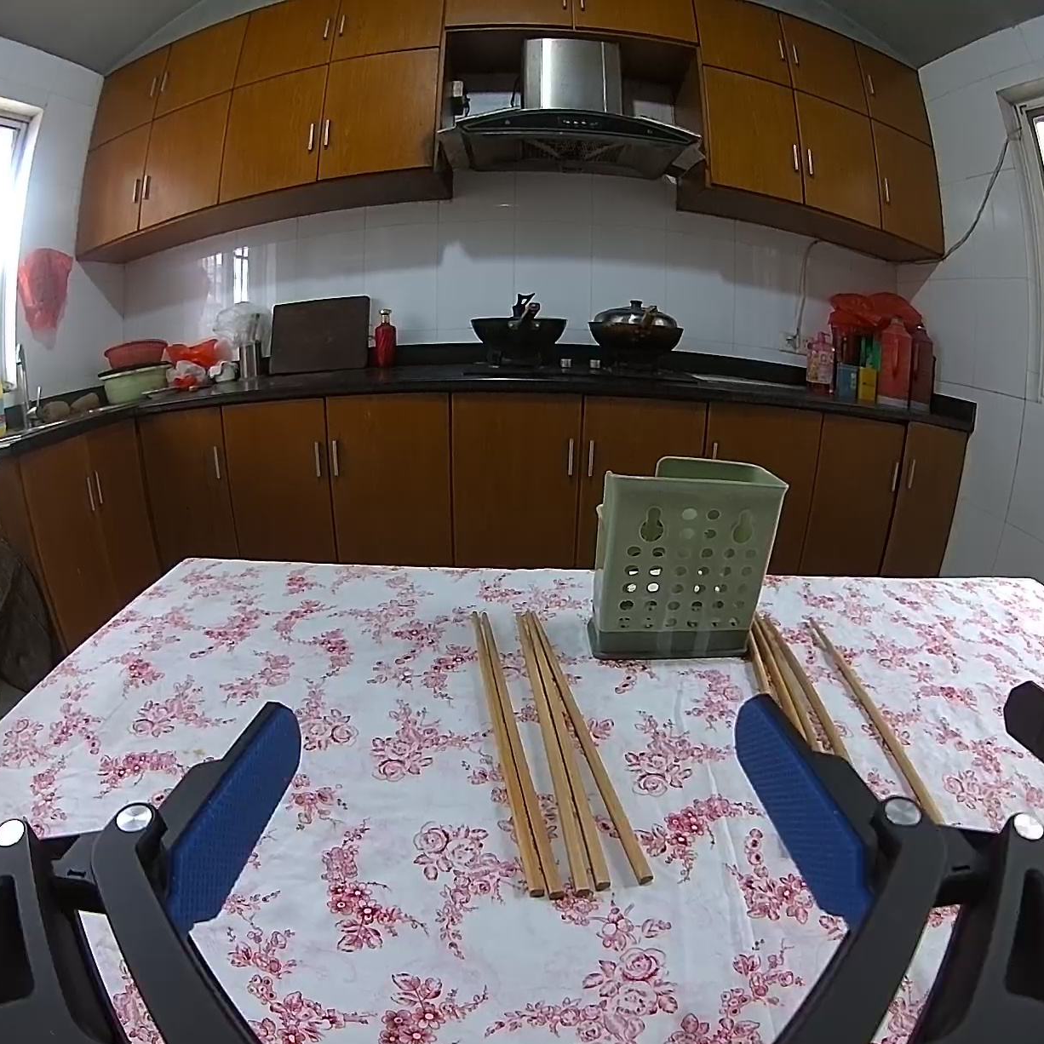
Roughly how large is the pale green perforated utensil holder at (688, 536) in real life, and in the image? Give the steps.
True size: about 15.3 cm
Edge pixels: (679, 657), (695, 459)
Apparent size = sqrt((695 - 679)^2 + (657 - 459)^2) = 199 px
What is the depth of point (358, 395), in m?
1.422
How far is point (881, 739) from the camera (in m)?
0.281
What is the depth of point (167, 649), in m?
0.355
